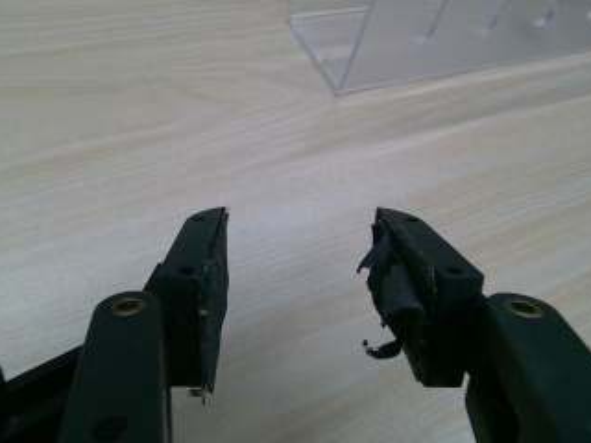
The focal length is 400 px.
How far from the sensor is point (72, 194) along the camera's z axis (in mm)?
148

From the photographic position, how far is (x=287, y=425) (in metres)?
0.124

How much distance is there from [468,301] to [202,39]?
7.47 inches

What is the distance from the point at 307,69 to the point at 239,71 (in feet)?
0.119

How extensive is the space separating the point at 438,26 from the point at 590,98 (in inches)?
4.69

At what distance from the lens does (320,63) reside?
0.212 m

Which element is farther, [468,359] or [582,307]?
[582,307]

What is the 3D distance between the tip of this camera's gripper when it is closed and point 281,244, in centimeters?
4.2

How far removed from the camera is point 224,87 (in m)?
0.192

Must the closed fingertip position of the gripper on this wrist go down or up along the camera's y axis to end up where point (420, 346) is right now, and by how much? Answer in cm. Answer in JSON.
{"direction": "down", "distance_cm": 1.7}

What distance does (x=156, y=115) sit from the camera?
0.577 feet

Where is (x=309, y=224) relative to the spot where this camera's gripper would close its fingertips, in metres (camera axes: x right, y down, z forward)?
(0.004, -0.006, 0.049)

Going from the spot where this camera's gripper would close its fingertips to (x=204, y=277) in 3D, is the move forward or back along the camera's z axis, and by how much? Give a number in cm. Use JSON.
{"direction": "back", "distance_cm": 3.9}

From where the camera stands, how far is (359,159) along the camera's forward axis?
7.28 inches

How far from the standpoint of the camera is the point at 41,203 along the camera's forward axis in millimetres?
144

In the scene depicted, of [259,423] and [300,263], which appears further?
[300,263]

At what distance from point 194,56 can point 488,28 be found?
0.147 m

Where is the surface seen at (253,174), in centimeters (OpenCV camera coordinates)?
(-1.8, -2.0, 16.9)

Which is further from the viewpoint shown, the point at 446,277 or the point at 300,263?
the point at 300,263

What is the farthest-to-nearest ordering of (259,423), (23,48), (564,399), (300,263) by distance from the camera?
(23,48) → (300,263) → (259,423) → (564,399)

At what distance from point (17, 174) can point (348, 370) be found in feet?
0.471

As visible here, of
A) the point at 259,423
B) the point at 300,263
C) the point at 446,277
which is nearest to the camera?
the point at 446,277

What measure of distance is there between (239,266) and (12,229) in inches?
3.26

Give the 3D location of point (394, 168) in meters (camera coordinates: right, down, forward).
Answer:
(0.045, -0.024, 0.186)

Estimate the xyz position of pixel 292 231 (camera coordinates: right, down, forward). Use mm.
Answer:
(-1, 4, 159)

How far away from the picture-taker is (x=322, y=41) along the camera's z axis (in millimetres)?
222

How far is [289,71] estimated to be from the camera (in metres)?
0.207
